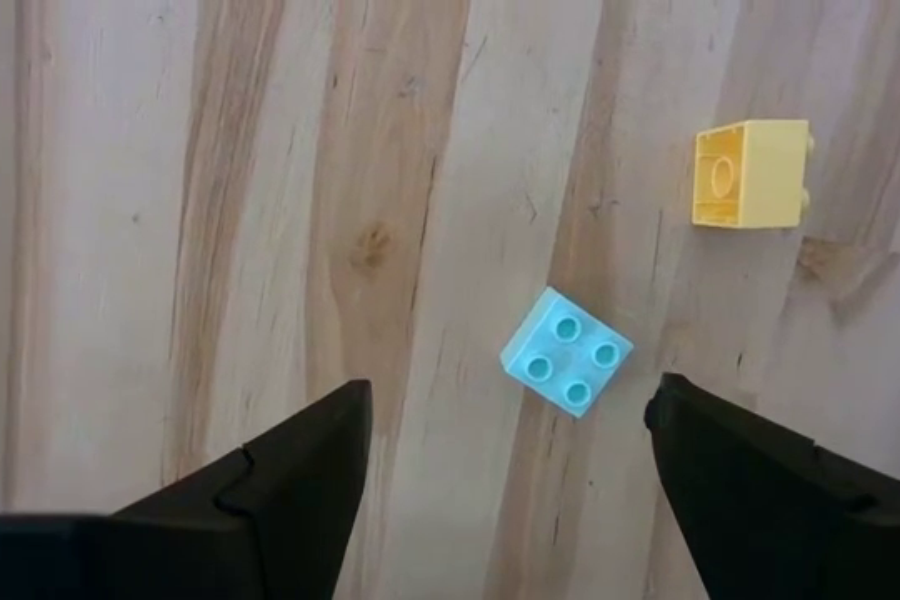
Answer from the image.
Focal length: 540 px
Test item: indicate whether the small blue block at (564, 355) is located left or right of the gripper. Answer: Right
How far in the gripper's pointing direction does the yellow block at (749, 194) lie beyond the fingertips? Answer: Around 65 mm
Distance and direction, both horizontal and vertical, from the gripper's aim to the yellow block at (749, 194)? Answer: Right: 76 mm, up: 32 mm
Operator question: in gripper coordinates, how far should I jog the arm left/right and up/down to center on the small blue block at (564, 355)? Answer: Right: 24 mm, down: 21 mm
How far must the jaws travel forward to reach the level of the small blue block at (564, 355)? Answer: Around 66 mm
